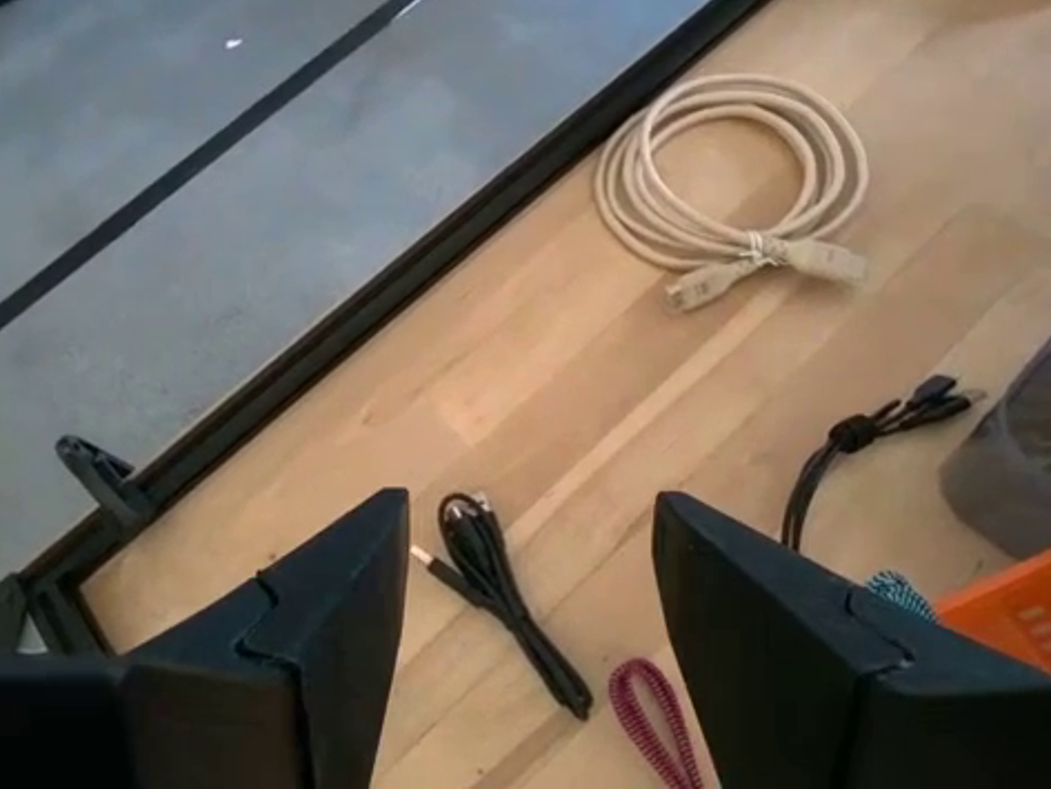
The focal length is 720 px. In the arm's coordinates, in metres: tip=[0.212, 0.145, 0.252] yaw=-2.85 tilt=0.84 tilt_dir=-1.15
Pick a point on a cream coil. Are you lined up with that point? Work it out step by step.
Cream coil: pixel (747, 187)
Where the gripper would land if lowered straight down: (567, 688)
Offset right in the picture ≈ 0.130 m
Offset up in the picture ≈ 0.285 m
Picture right, in the arm's axes = (cos(yaw), sin(yaw)) = (cos(-2.85), sin(-2.85)) = (-0.958, -0.287)
Picture up, in the arm's axes = (-sin(yaw), cos(yaw)) = (0.287, -0.958)
Move = offset right · picture right + offset up · picture up = 0.130 · (-0.958, -0.287) + 0.285 · (0.287, -0.958) = (-0.043, -0.310) m
New position = tip + move = (0.212, 0.145) + (-0.043, -0.310) = (0.169, -0.165) m
Distance to move = √((-0.043)² + (-0.310)²) = 0.313 m
Lined up (within 0.02 m)? 0.313 ≥ 0.02, so no
